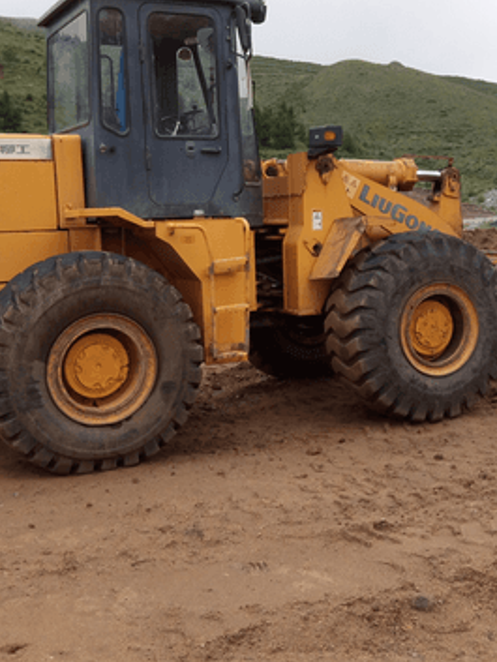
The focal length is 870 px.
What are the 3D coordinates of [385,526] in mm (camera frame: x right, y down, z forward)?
(689, 978, 4418)

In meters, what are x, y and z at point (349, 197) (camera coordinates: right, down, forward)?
(0.77, -1.02, 6.57)

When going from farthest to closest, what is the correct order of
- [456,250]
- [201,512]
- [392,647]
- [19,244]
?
[456,250] → [19,244] → [201,512] → [392,647]

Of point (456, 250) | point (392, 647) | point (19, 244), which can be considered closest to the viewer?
point (392, 647)

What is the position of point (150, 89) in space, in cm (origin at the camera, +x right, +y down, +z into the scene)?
(-64, -160, 566)

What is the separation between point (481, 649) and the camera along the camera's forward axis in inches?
127

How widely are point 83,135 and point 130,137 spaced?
13.2 inches

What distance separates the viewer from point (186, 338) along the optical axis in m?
5.56

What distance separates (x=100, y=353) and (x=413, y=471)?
2070 millimetres

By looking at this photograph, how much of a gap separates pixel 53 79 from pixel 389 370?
3283mm

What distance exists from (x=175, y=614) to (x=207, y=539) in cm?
78

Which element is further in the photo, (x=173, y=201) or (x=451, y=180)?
(x=451, y=180)

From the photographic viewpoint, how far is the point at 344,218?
21.5ft

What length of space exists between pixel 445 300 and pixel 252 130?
1.95 metres

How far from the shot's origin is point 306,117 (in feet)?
227

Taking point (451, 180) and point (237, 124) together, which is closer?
point (237, 124)

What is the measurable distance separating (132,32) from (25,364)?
7.41ft

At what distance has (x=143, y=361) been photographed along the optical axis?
552 cm

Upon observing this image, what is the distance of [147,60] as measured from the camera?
18.4 ft

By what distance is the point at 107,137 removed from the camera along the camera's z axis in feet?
18.3

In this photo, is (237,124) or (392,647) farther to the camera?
(237,124)

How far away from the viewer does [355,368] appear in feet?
20.1

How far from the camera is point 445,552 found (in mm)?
4081
